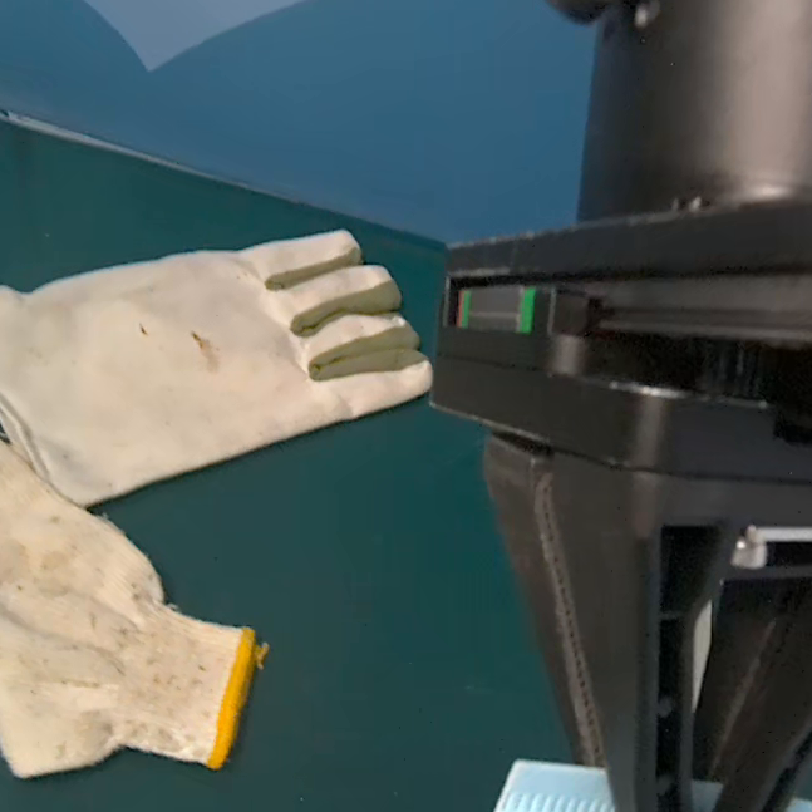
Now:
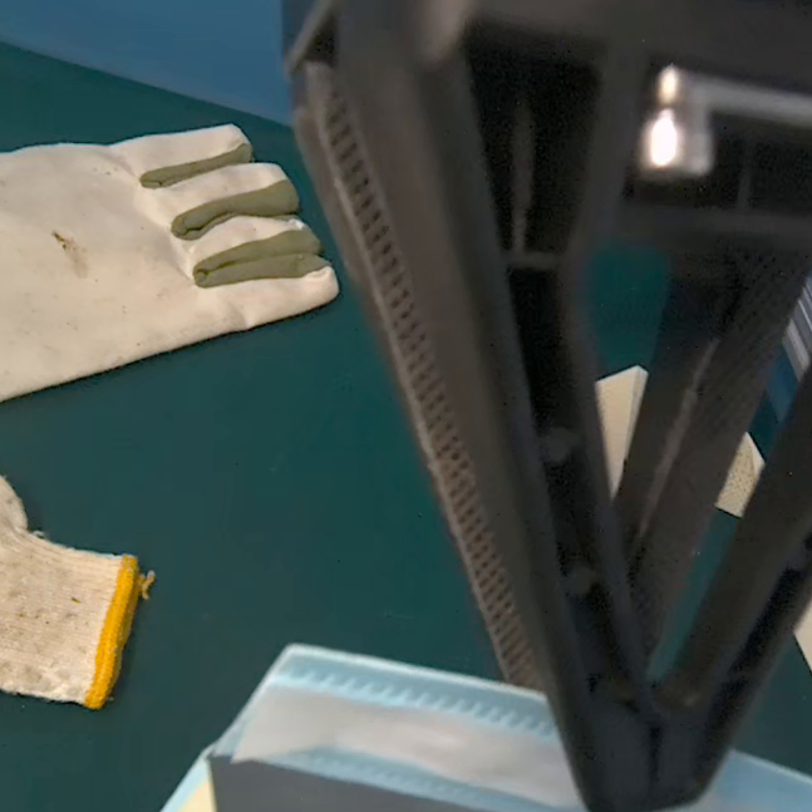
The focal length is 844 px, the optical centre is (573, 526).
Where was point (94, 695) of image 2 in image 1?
[215, 757]
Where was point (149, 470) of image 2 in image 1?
[266, 548]
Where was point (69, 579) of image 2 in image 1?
[197, 648]
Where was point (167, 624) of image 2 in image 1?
[277, 691]
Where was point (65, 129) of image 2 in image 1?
[202, 237]
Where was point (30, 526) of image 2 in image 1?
[166, 599]
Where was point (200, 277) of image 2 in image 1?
[314, 372]
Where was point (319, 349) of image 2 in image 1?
[414, 437]
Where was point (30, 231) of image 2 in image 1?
[173, 332]
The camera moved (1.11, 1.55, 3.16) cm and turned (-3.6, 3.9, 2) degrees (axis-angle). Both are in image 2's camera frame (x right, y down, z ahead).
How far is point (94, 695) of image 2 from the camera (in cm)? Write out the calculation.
Same point in image 1: (215, 757)
Lens distortion: small, but non-square pixels can throw off triangulation
Estimated depth ≈ 35.1 cm
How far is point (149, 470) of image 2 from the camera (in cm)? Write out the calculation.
Same point in image 1: (266, 548)
Lens distortion: small
Without the rotation = (266, 548) rotated by (3.6, -3.9, -2) degrees = (199, 507)
Shift in x = 199 − 149 = 50 px
Pixels from centre = 199 − 573 = -374 px
Depth = (focal length × move right − pixels from centre × move ahead) / shift = (844 × 1.11 − (-374) × 3.16) / 50 = (936.84 − (-1181.84)) / 50 = 2118.68 / 50 = 42.4 cm
